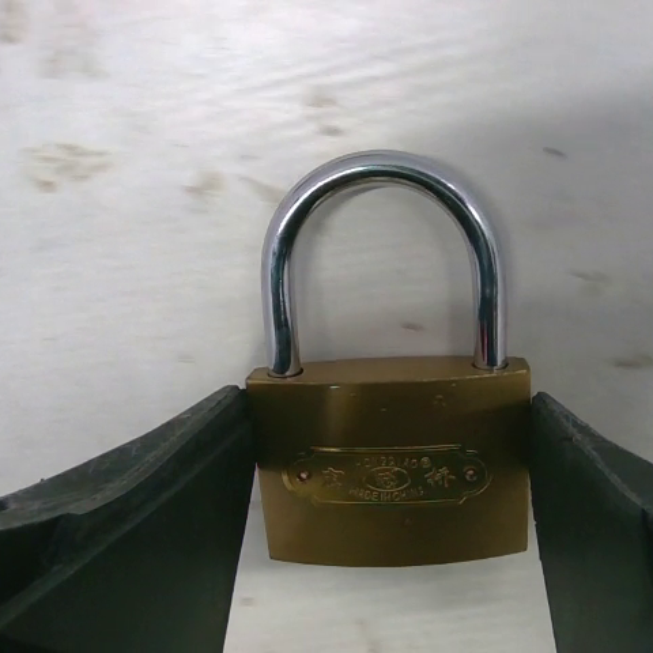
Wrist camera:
Does the TCP fall short of the shackle seen at [385, 169] after 0.055 metres along its heading?
Answer:
No.
What's the fingertip-to-target distance if the target is the brass padlock seen at [389, 434]?
Answer:
0.015 metres.
